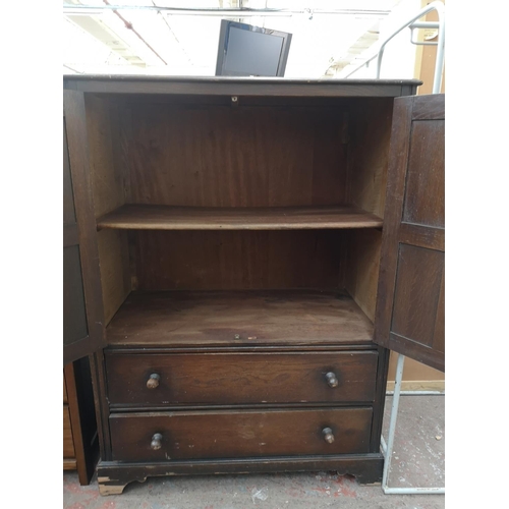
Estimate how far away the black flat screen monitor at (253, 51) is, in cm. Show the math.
Edge pixels: (217, 48), (289, 48)
Actual span ≈ 26.0 cm
Span in the image = 289 - 217 = 72 px
Focal length ≈ 330 px
Depth = focal length × actual span / span in the image = 330 × 26.0 / 72 = 119.2 cm
